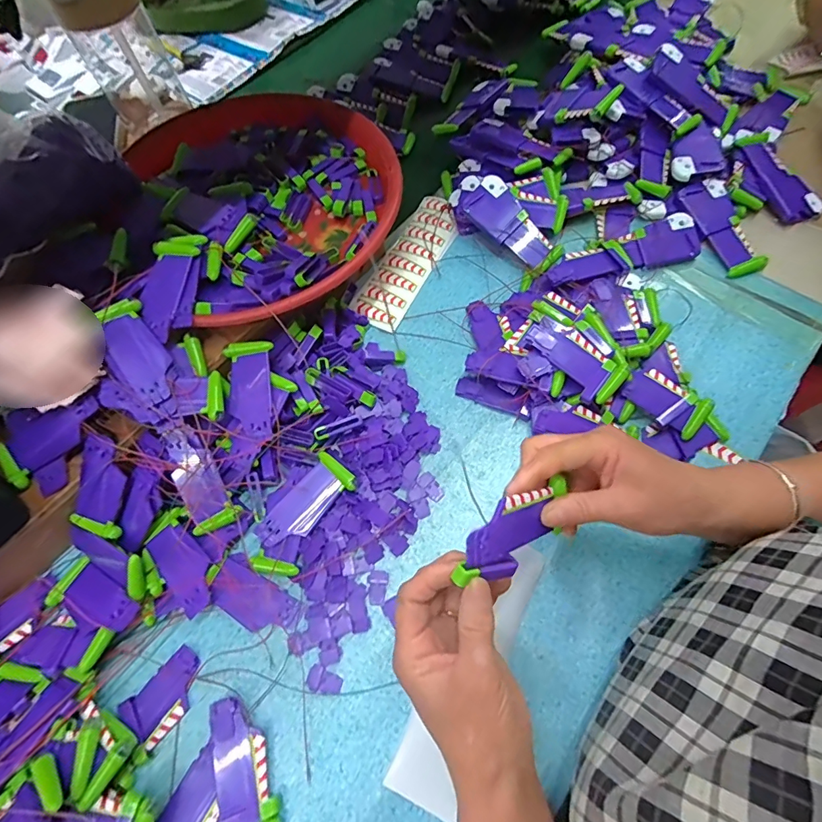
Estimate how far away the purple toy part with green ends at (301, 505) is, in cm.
38.7
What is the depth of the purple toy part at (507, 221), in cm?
49.7
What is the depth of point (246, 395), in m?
0.40
